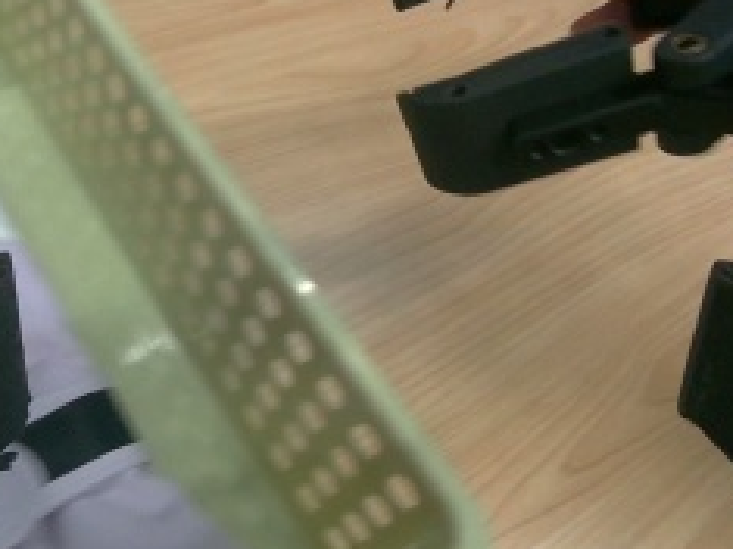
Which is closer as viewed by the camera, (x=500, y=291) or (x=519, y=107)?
(x=519, y=107)

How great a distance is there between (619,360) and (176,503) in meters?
0.223

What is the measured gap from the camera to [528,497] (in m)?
0.261

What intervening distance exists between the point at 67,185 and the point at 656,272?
28.5 centimetres

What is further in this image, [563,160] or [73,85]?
[73,85]

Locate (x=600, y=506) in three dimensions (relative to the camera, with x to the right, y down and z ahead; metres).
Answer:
(0.088, 0.088, 0.270)

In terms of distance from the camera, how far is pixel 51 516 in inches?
5.54

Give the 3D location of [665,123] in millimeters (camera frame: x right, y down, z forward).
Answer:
(52, -26, 123)

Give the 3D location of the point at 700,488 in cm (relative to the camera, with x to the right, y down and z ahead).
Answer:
(13.4, 8.6, 29.2)

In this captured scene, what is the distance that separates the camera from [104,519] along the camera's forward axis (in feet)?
0.482

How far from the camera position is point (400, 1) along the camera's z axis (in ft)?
0.654

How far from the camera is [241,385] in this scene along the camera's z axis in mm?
214

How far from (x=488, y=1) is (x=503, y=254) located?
0.701 ft

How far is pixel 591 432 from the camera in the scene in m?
0.289

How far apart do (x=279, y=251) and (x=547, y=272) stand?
186 millimetres

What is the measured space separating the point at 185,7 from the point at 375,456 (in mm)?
278

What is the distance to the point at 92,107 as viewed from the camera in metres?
0.229

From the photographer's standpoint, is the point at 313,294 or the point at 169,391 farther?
the point at 169,391

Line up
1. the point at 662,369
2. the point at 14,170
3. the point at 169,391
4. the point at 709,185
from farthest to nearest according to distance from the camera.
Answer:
the point at 709,185
the point at 662,369
the point at 14,170
the point at 169,391

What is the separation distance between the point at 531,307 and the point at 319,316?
0.166 metres

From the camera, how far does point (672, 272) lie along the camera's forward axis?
36.2 cm

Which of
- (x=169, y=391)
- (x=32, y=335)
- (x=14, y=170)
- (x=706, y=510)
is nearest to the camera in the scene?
(x=32, y=335)

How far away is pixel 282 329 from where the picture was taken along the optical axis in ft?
0.606
